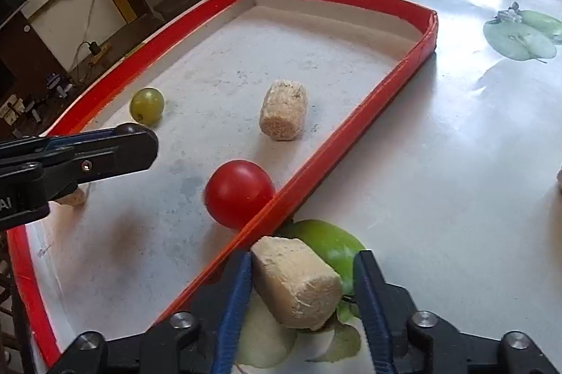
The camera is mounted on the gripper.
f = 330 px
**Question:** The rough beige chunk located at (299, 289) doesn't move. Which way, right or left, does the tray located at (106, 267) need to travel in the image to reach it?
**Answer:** Right.

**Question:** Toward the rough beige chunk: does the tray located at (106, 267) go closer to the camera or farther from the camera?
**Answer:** Closer.

